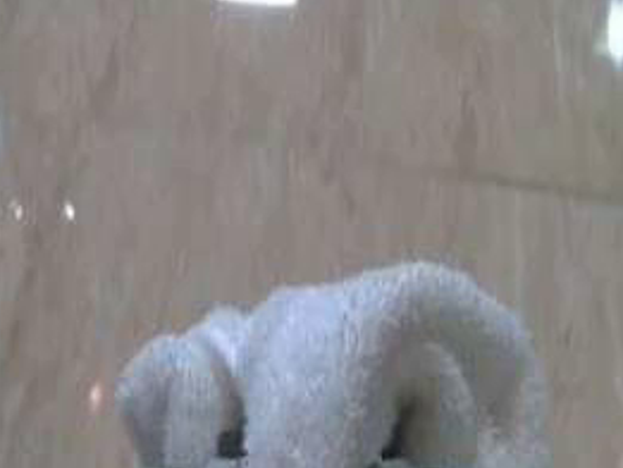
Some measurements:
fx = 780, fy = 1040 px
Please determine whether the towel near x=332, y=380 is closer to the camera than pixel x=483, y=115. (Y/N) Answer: Y
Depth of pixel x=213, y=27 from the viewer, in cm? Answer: 47.0 cm
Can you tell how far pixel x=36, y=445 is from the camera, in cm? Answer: 35.7 cm
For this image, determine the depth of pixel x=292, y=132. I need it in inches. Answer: 17.5 in
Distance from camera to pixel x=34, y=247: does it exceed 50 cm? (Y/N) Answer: N
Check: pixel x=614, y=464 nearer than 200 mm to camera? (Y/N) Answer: N
